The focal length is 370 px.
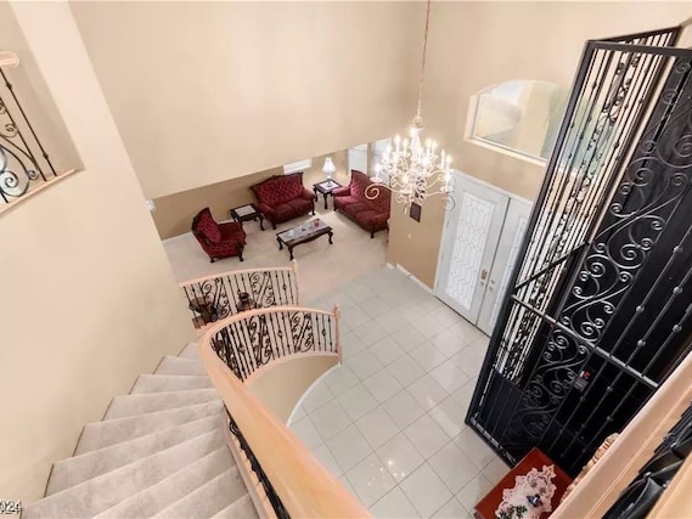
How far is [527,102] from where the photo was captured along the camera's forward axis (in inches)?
178

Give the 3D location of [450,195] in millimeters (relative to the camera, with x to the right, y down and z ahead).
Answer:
(1534, -944, 5376)

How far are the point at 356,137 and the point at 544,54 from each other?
8.42 ft

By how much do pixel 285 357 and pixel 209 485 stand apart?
6.97 ft

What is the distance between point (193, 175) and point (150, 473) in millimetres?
3183

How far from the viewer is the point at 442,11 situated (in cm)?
455

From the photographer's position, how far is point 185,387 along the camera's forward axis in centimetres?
362

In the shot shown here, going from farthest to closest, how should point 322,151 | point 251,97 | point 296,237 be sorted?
point 296,237 → point 322,151 → point 251,97

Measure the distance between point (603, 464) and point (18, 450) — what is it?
3.37 metres

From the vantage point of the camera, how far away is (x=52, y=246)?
107 inches

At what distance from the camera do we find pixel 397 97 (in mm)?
5511

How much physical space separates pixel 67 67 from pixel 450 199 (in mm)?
4497

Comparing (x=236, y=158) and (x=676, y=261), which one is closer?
(x=676, y=261)

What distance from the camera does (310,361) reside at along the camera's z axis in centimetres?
482

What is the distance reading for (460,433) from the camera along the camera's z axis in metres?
4.34

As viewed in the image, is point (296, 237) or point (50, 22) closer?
point (50, 22)

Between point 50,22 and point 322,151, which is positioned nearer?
point 50,22

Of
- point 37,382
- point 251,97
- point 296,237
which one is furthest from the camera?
point 296,237

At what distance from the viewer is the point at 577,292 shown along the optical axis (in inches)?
113

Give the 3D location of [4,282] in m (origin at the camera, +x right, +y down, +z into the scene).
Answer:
(-2.22, 0.15, 2.36)

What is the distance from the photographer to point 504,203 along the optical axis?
473 cm

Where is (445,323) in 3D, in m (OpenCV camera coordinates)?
(1.61, 1.04, 5.92)

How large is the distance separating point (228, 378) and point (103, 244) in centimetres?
239
